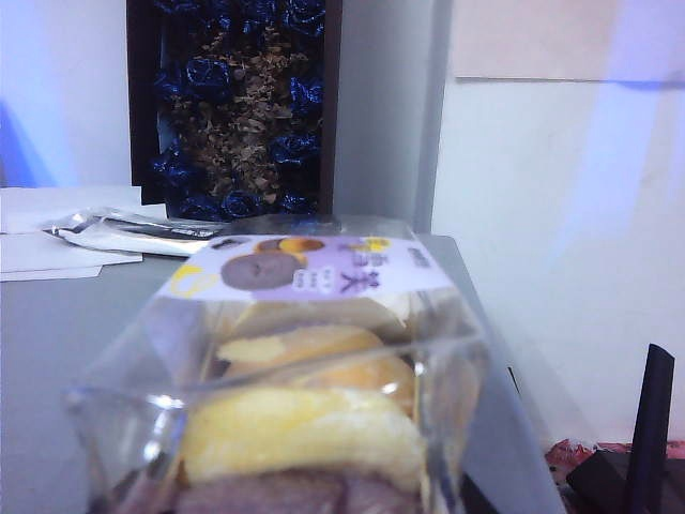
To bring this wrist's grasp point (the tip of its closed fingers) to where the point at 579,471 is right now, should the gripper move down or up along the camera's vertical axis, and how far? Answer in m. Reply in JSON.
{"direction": "down", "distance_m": 0.152}

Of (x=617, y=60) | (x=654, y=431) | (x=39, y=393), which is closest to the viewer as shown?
(x=39, y=393)

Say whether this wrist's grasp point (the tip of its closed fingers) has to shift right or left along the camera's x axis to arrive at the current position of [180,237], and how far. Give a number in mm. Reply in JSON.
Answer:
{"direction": "left", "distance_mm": 100}

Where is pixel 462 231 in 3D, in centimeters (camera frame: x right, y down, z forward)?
(11.7, -2.4, 49.9)

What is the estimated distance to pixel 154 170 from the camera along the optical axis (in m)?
0.543

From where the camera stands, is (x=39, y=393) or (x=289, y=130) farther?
(x=289, y=130)

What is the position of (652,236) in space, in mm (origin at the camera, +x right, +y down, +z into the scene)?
(304, -19, 489)

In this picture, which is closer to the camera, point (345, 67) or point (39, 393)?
point (39, 393)

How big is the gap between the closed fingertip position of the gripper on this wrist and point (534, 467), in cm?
9.0

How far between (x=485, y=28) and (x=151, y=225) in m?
0.330

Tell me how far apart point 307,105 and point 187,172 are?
15.5 centimetres

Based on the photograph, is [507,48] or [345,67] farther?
[345,67]

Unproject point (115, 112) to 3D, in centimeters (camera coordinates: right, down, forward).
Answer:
(-32.4, -19.8, 67.9)

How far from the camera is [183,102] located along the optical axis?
0.555 meters

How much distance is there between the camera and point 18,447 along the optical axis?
15.0 centimetres

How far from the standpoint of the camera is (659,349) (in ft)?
0.957

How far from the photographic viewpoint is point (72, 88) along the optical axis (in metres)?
0.671

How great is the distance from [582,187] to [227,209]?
365 millimetres

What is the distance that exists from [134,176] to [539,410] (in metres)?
0.522

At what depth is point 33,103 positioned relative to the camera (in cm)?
68.2

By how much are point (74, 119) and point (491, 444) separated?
72.6 centimetres

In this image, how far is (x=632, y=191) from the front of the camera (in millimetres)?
475

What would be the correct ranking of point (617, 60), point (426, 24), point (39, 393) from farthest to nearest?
point (426, 24), point (617, 60), point (39, 393)

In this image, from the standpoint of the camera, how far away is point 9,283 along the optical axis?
0.850 ft

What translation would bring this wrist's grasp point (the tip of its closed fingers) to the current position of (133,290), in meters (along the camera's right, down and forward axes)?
(-0.104, -0.019, 0.162)

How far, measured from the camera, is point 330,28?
0.525 m

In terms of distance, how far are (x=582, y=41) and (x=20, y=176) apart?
751 mm
